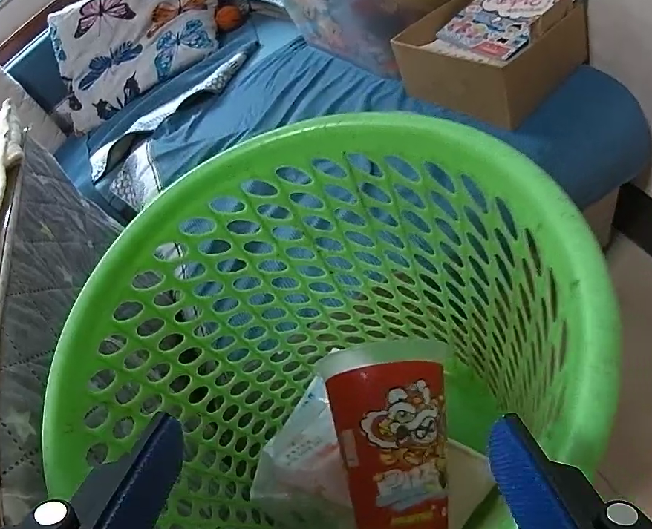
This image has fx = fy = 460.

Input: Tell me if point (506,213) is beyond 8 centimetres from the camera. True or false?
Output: true
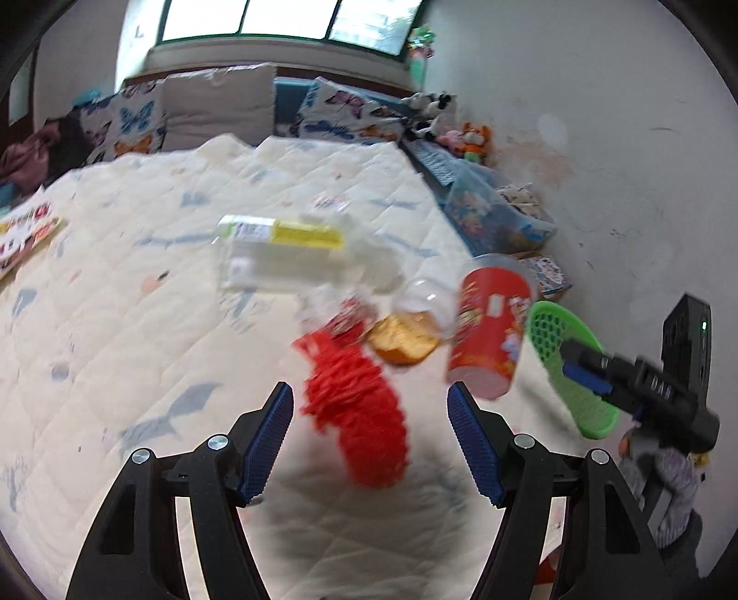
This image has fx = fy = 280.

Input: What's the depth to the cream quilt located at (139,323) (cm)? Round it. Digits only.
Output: 18
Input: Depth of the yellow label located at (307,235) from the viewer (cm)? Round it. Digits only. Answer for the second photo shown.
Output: 23
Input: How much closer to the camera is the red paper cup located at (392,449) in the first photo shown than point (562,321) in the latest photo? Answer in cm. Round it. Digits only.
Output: 23
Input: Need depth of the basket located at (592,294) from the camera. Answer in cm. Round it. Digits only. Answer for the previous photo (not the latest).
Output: 14
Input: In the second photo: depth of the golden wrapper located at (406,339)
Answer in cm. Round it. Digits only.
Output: 25
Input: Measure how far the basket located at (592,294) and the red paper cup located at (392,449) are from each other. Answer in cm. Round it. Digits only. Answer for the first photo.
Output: 15
